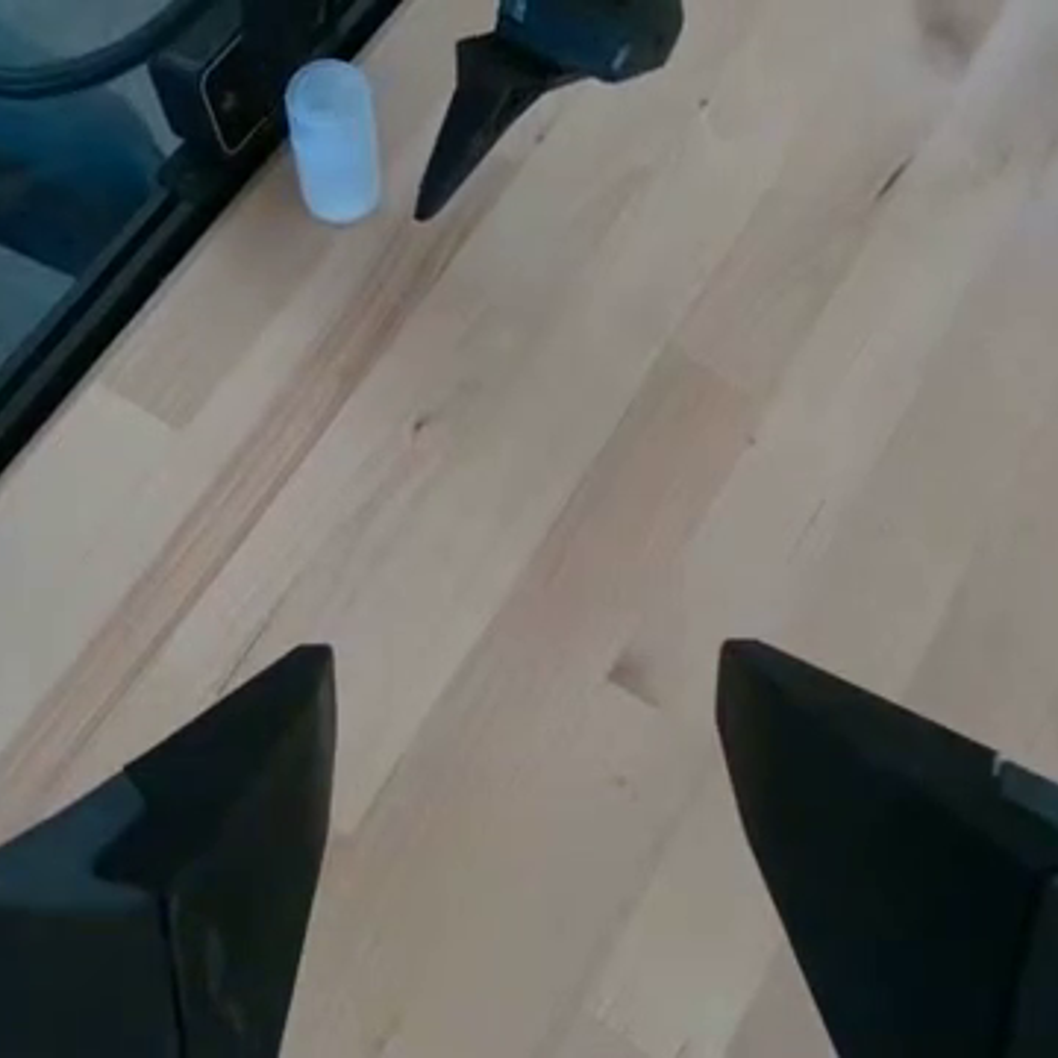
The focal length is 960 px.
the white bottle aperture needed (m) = 0.031
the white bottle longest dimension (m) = 0.062
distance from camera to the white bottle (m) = 0.354
